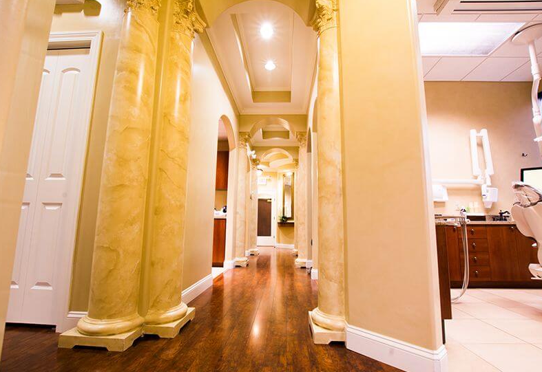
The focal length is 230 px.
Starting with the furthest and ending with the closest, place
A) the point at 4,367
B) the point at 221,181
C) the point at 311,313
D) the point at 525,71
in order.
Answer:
the point at 221,181, the point at 525,71, the point at 311,313, the point at 4,367

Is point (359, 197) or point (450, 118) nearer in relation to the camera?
point (359, 197)

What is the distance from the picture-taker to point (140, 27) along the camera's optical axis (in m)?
1.75

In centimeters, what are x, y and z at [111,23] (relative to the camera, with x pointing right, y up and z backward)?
(-135, 137, -196)

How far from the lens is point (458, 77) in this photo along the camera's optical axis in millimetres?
4124

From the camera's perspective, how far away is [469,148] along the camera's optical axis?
4015 mm

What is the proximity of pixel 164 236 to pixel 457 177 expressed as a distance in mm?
4611

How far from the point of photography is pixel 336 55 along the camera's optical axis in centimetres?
185

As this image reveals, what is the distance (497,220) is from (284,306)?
375 cm

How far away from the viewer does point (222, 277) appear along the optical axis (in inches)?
143

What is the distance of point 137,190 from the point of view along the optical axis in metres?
1.65

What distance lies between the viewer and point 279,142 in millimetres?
7033

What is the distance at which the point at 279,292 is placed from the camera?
9.23 feet

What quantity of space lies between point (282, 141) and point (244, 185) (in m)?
2.63

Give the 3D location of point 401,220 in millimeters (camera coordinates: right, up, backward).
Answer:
(777, -206, -1374)

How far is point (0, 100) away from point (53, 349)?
163cm

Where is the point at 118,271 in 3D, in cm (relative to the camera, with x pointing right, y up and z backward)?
(-101, -57, -153)

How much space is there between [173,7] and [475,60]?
4.54 metres

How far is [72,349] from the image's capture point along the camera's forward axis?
57.0 inches

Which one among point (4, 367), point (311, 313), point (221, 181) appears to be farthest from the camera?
point (221, 181)

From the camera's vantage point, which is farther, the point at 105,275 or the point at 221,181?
the point at 221,181

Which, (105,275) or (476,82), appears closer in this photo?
(105,275)

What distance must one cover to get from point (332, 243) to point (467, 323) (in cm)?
147
